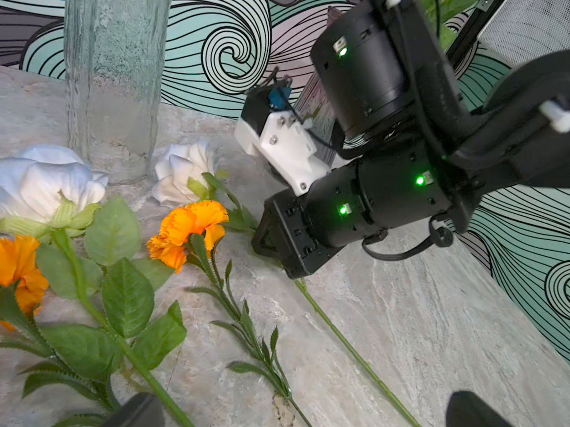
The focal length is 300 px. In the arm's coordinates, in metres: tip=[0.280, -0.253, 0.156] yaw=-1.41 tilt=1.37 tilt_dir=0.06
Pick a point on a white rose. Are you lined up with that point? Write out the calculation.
White rose: pixel (40, 192)
Spot straight below the gripper: below the picture
Error right in the picture ≈ -0.165 m
Error up in the picture ≈ 0.145 m
Picture right, in the arm's axes = (cos(yaw), sin(yaw)) = (cos(-1.41), sin(-1.41)) = (0.160, -0.987)
Picture up, in the arm's axes = (-sin(yaw), cos(yaw)) = (0.987, 0.160)
Move = error right × picture right + error up × picture up = -0.165 × (0.160, -0.987) + 0.145 × (0.987, 0.160) = (0.117, 0.186) m
New position = tip + move = (0.280, -0.253) + (0.117, 0.186) = (0.397, -0.067) m
Distance to move = √(0.117² + 0.186²) = 0.220 m
Lined up (within 0.02 m)? 0.220 ≥ 0.02, so no
